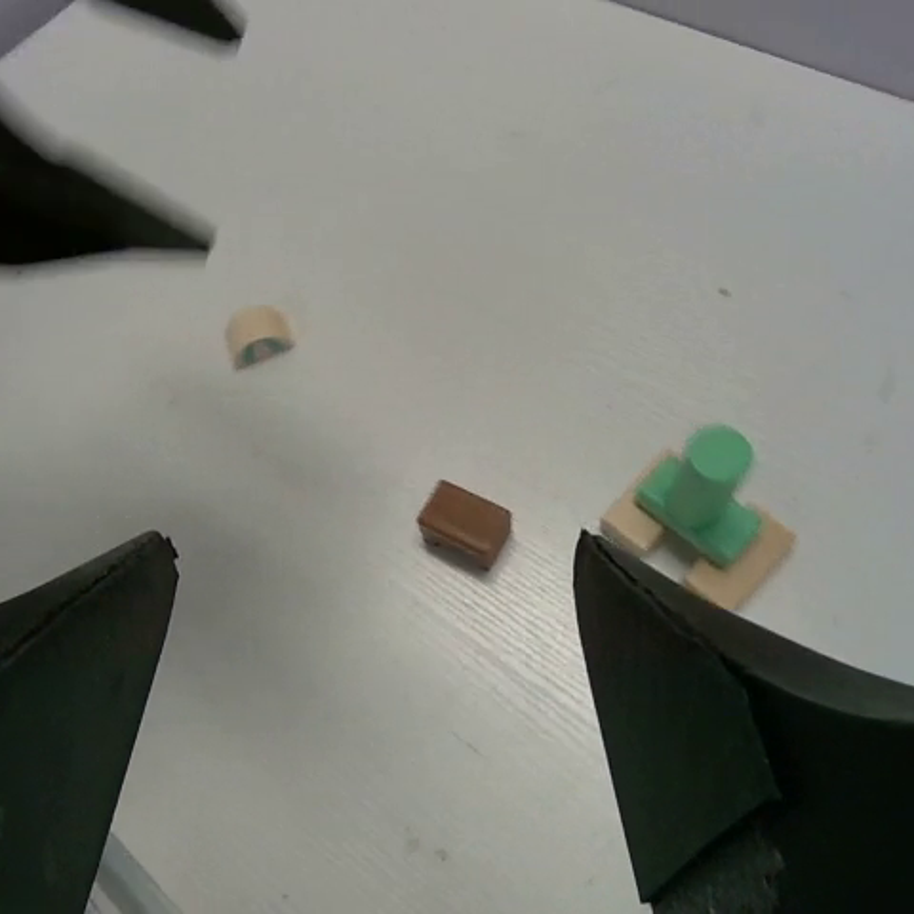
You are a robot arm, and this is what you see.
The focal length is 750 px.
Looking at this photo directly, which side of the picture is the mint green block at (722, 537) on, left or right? right
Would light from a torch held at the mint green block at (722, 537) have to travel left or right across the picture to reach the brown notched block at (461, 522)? left
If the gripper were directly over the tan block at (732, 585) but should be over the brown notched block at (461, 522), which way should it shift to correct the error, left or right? left
